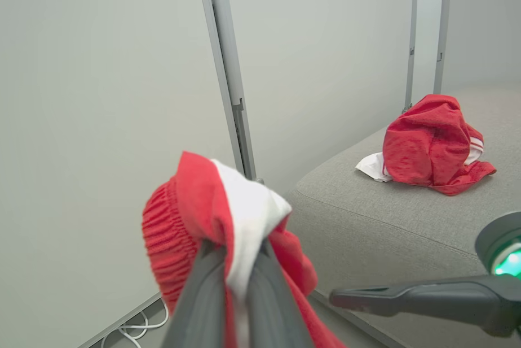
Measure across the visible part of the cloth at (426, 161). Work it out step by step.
Actual size ≈ 15.0 cm
Edge pixels: (396, 119), (450, 195)
Size in the image = sqrt((450 - 396)^2 + (195 - 119)^2) = 93 px
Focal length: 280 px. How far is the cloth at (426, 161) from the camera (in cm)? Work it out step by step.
Distance = focal length * actual size / size in the image = 280 * 15.0 / 93 = 45.2 cm
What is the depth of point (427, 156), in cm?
43.2
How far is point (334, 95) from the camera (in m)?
1.032
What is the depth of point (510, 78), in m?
1.104
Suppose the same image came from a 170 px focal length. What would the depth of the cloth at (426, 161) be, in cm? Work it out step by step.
Distance = focal length * actual size / size in the image = 170 * 15.0 / 93 = 27.4 cm
